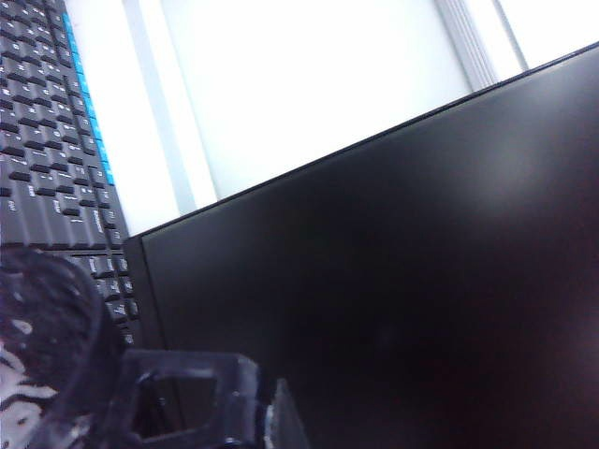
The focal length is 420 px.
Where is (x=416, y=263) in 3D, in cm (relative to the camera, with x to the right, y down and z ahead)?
(6.1, 2.2, 23.2)

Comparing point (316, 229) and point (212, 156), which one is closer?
point (316, 229)

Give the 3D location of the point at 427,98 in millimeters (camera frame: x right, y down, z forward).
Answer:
(101, -103, 353)

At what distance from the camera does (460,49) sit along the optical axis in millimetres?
346

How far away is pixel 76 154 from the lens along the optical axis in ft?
1.228

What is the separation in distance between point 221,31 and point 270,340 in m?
0.297

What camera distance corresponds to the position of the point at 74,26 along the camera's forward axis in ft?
1.430

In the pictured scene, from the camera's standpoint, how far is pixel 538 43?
326 mm

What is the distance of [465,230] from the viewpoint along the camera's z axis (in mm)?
227

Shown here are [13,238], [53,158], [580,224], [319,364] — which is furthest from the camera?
[53,158]

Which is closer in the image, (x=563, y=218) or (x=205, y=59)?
(x=563, y=218)

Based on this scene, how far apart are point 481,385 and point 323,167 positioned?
0.472 ft

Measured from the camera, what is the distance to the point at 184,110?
1.362 feet

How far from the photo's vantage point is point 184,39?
1.359 ft

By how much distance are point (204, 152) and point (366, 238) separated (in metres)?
0.234

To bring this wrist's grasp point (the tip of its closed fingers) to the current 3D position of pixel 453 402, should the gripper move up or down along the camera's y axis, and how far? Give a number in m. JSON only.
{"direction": "down", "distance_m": 0.055}

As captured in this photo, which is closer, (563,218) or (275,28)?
(563,218)

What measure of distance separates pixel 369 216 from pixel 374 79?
17.4 cm

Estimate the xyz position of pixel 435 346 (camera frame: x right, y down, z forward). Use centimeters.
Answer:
(6.9, 6.5, 22.4)

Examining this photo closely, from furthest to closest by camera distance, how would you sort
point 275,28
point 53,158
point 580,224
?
point 275,28 > point 53,158 > point 580,224

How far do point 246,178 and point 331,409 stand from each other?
0.742ft

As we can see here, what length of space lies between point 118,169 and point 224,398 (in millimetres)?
379

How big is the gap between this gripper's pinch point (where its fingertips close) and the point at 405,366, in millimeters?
151

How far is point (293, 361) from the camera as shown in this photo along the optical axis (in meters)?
0.247

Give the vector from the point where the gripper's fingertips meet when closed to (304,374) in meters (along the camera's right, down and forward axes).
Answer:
(0.009, 0.050, 0.149)

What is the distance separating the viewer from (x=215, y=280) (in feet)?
0.879

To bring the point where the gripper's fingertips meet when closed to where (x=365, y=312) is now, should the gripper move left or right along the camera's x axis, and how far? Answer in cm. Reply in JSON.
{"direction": "right", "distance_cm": 4.3}
